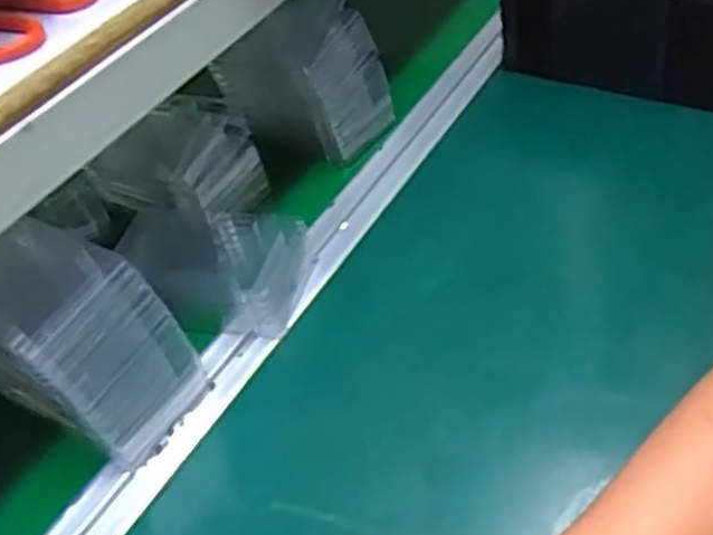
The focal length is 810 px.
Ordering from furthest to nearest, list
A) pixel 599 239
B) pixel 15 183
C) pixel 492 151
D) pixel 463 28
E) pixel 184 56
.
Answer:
pixel 463 28, pixel 492 151, pixel 599 239, pixel 184 56, pixel 15 183

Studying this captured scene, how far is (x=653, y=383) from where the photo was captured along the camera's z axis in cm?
48.6

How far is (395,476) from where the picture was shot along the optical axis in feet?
1.52

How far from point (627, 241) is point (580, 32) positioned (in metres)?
0.19

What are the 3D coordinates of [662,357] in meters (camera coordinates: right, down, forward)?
(0.190, 0.056, 0.500)

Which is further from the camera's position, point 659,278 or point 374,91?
point 374,91

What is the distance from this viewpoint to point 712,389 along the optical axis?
397 millimetres

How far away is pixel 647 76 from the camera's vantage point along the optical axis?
0.66 metres

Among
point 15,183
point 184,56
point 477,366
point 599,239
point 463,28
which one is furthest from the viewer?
point 463,28

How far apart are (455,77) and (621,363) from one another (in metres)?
0.34

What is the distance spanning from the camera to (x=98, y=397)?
1.553 ft

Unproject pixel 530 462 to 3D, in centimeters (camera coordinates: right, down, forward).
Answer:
(9.8, 10.9, 45.9)

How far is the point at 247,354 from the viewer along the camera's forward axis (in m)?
0.55

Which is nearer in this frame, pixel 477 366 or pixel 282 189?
pixel 477 366

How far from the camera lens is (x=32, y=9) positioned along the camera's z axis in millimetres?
425

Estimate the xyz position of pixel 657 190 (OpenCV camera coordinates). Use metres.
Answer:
(0.231, -0.059, 0.608)

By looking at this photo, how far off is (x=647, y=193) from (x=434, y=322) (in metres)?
0.20

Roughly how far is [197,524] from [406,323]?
0.18 metres

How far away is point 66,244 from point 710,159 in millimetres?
470

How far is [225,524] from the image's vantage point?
0.46 meters

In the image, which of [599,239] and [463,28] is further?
[463,28]

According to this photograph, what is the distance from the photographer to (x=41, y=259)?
0.50 metres

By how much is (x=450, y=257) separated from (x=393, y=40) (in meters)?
0.44
